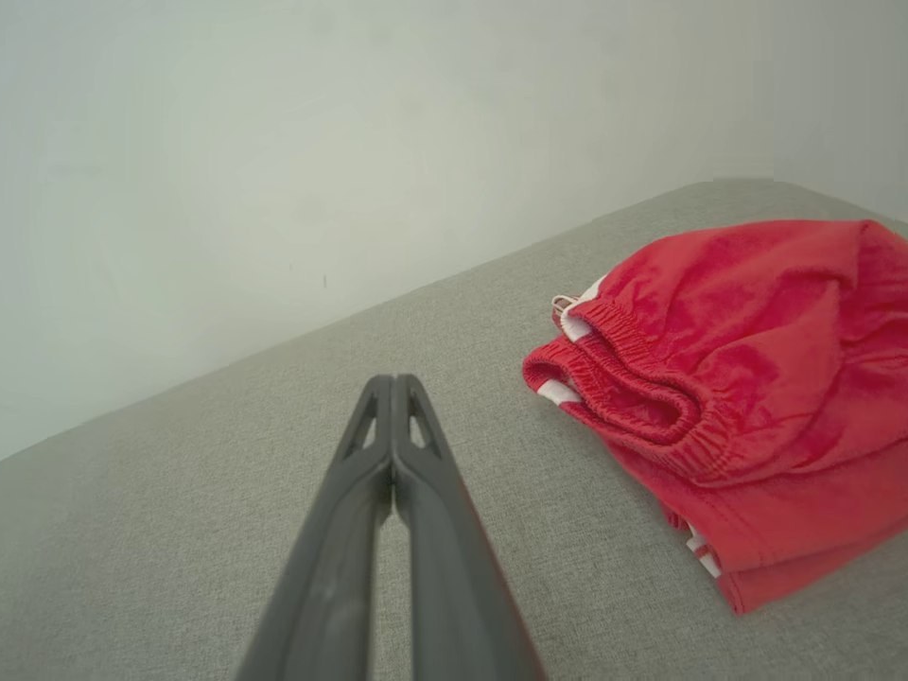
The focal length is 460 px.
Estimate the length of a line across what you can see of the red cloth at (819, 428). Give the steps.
Physical size ≈ 15.2 cm
Edge pixels: (717, 229), (878, 542)
Size in the image = √((878 − 717)² + (542 − 229)²) = 352 px
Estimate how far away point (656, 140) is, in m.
0.55
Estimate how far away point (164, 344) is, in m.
0.66
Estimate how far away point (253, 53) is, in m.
0.48
